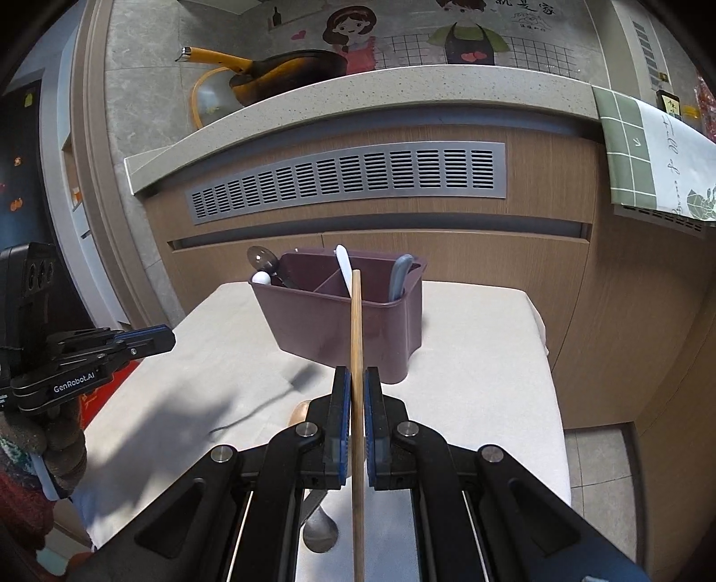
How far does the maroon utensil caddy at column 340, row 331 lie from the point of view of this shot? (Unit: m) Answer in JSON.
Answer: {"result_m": 0.264}
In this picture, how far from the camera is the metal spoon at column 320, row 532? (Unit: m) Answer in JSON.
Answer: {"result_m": 0.152}
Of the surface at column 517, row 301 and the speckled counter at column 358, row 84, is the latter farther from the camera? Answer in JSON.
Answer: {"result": false}
